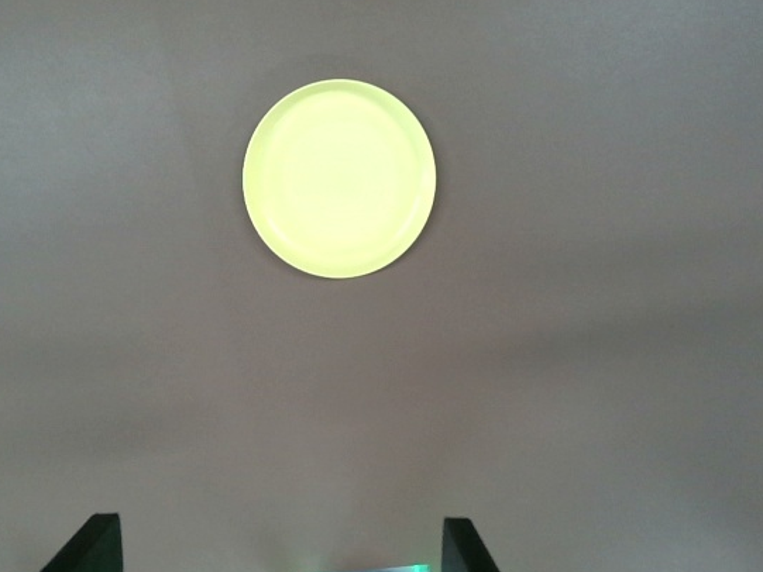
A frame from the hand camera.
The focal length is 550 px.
The real width of the yellow plate at (340,168) is roughly 18.4cm.
